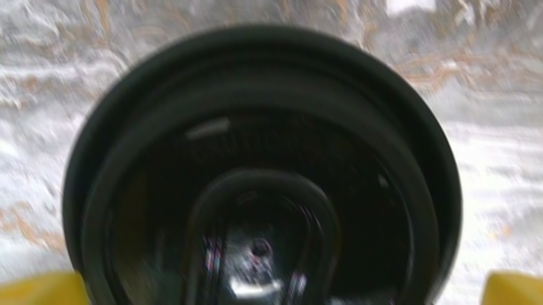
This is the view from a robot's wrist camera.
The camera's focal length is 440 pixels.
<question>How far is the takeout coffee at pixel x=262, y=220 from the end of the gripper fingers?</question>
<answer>About 17mm.</answer>
